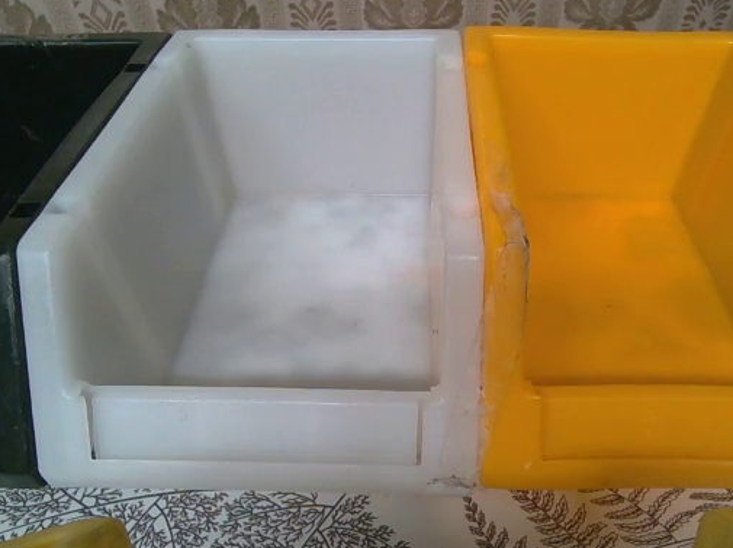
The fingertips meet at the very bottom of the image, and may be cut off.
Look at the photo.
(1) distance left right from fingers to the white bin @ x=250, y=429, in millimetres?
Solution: Maybe 43 mm left.
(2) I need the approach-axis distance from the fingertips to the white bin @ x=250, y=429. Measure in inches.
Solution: Roughly 2.2 in.
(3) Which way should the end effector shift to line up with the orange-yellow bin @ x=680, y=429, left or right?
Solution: Right, I think.
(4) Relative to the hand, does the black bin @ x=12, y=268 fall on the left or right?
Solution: From what I can see, left.
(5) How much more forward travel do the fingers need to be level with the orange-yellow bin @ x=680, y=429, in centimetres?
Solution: Roughly 5.5 cm.
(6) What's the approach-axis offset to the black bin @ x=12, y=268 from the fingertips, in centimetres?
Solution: Looks like 6.9 cm.
